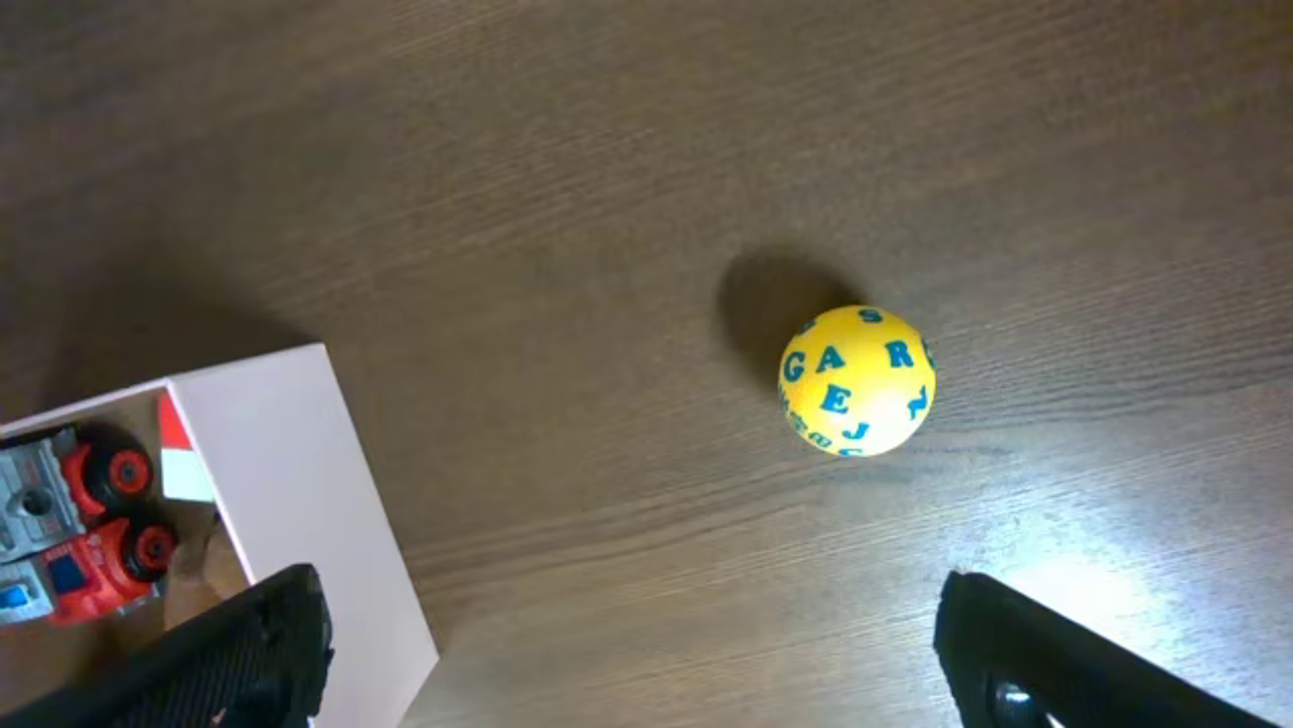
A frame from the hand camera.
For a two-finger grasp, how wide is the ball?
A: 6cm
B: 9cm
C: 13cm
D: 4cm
A
